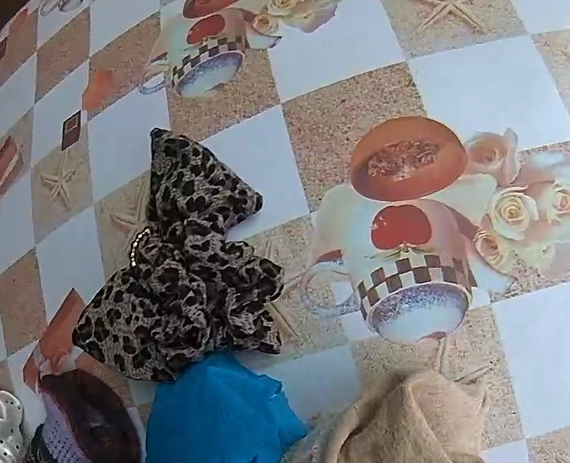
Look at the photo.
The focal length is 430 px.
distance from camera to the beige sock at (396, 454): 12.0 cm
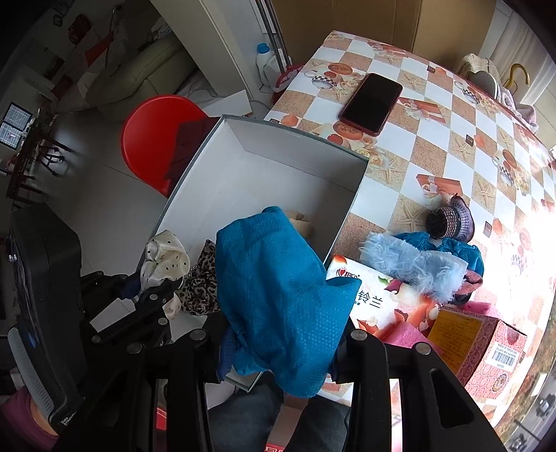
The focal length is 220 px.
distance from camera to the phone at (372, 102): 32.1 cm
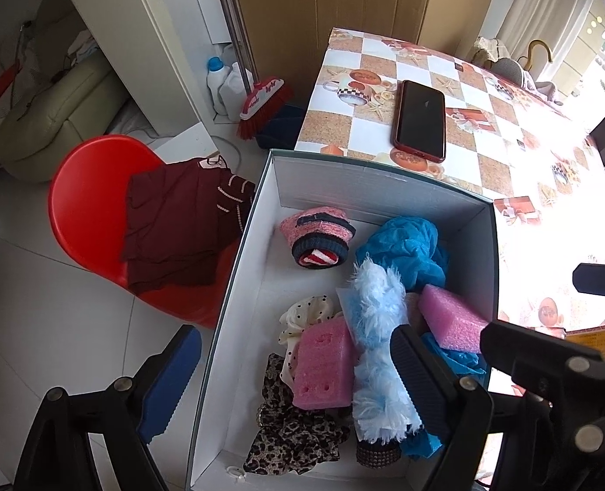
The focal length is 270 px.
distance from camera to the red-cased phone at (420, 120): 33.3 cm
